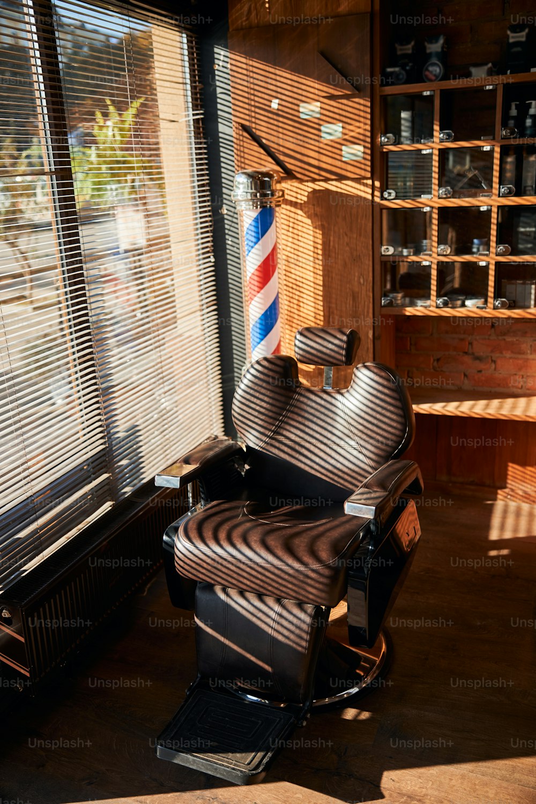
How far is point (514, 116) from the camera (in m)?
2.912
